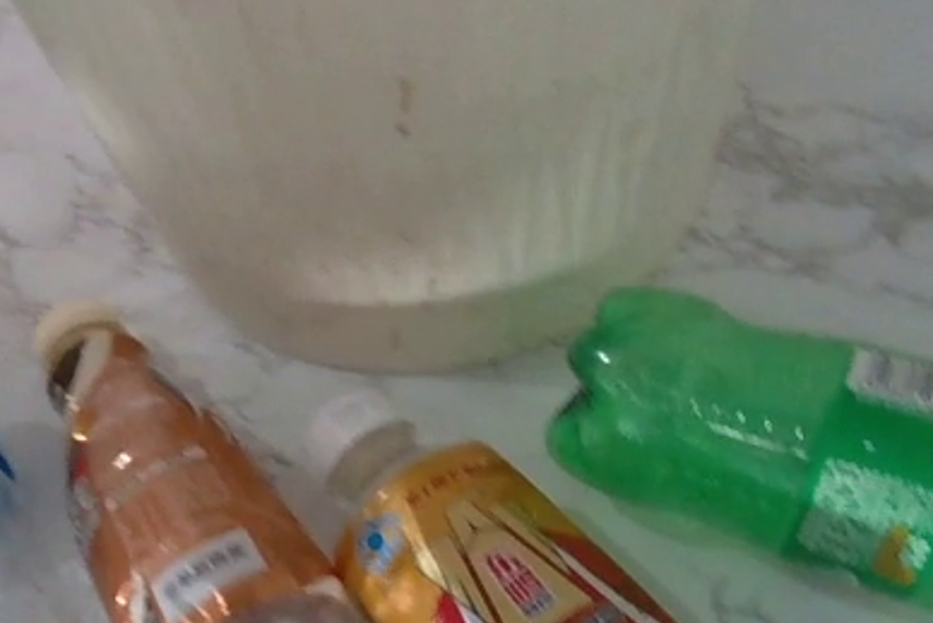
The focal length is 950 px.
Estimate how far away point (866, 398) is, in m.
0.226
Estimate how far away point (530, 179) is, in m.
0.251
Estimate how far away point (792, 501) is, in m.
0.229
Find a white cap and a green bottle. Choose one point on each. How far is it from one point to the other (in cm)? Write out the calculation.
White cap: at (361, 412), depth ≈ 27.3 cm
Green bottle: at (912, 475), depth ≈ 21.6 cm
Difference in the image plane ≈ 12.6 cm
Depth difference = 27.3 − 21.6 = 5.7 cm
Distance = √(difference in the image plane² + depth difference²) = √(12.6² + 5.7²) = 13.8 cm
